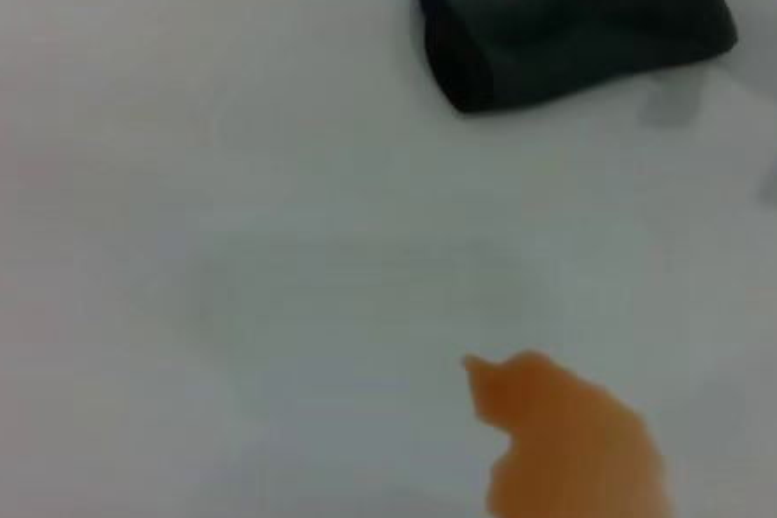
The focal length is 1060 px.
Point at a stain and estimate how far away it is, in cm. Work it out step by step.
Pixel: (578, 494)
Edges: (493, 468), (651, 442)
Size in pixels = sqrt((651 - 493)^2 + (468 - 442)^2) = 160 px
Real size ≈ 4.4 cm
Depth = focal length * real size / size in pixels = 1060 * 4.4 / 160 = 29.1 cm
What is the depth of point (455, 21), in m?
0.374
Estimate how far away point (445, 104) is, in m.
0.366
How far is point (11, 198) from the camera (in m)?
0.327
